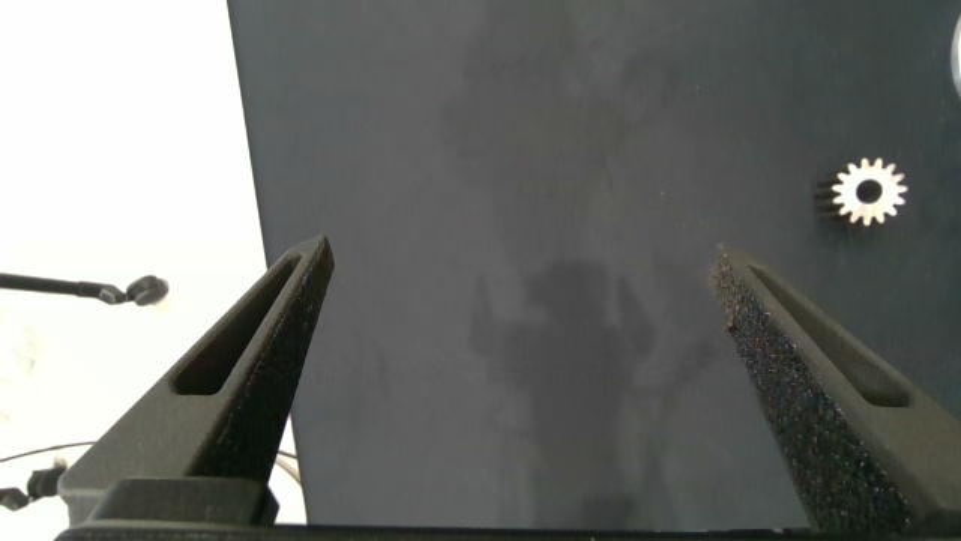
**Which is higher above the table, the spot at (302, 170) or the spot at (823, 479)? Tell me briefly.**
The one that's higher is the spot at (823, 479).

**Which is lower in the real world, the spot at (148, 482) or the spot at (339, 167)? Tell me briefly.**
Of the spot at (148, 482) and the spot at (339, 167), the spot at (339, 167) is lower.

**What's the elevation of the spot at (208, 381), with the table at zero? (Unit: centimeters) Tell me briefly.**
Measured up from the table, the spot at (208, 381) is at 29.5 centimetres.

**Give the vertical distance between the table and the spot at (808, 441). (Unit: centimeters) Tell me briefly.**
The spot at (808, 441) is 27.6 centimetres above the table.

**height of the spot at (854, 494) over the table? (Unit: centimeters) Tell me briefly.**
The spot at (854, 494) is 28.8 centimetres above the table.

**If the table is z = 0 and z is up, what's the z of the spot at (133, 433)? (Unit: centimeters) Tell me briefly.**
Measured up from the table, the spot at (133, 433) is at 31.0 centimetres.

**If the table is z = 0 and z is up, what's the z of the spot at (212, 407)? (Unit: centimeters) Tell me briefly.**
Measured up from the table, the spot at (212, 407) is at 30.4 centimetres.

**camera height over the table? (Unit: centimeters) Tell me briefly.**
The lens's height over the table is 36.9 centimetres.

